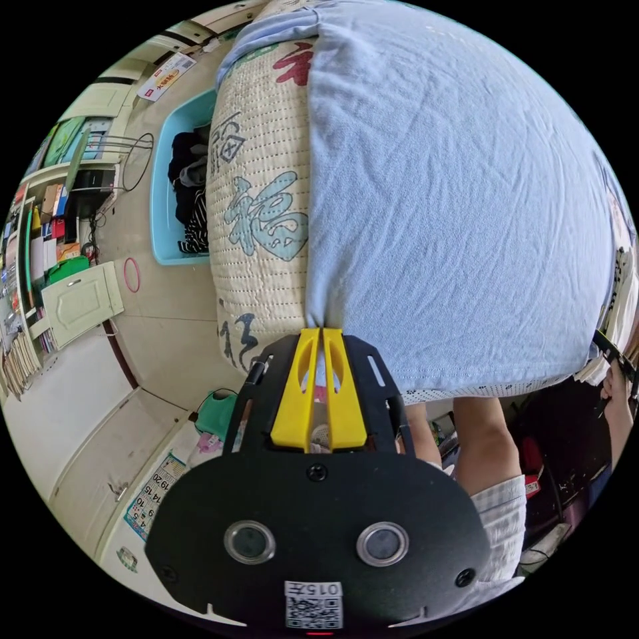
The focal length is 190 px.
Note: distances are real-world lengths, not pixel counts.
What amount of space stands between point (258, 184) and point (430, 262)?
19.1 cm

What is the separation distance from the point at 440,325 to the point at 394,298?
59 millimetres

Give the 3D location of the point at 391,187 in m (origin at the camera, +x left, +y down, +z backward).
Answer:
(-0.060, -0.118, -0.127)

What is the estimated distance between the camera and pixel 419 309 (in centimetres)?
16.6

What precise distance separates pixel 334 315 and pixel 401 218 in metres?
0.110

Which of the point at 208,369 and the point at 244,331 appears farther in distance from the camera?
the point at 208,369

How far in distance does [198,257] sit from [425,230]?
58.7 cm

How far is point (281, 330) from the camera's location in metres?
0.215

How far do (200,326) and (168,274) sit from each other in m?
0.396

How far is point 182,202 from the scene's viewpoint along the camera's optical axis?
49.0 centimetres

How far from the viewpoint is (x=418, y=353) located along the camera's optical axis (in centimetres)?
18.4

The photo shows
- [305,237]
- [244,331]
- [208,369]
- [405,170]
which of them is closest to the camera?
[405,170]

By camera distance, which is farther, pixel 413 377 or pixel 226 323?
pixel 226 323

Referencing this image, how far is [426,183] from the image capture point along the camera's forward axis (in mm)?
119

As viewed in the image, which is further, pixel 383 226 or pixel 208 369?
pixel 208 369

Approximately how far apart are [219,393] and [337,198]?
1489 millimetres

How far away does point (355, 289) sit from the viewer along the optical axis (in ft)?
0.556

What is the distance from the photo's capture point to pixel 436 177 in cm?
11.4

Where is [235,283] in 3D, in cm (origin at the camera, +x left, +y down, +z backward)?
(10.4, -5.1, -20.7)

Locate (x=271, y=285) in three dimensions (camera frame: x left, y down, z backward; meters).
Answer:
(0.056, -0.044, -0.199)

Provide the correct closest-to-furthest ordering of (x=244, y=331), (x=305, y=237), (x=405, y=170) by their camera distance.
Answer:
(x=405, y=170)
(x=305, y=237)
(x=244, y=331)

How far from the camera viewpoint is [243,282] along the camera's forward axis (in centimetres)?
20.3

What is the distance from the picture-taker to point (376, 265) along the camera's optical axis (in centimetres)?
15.8
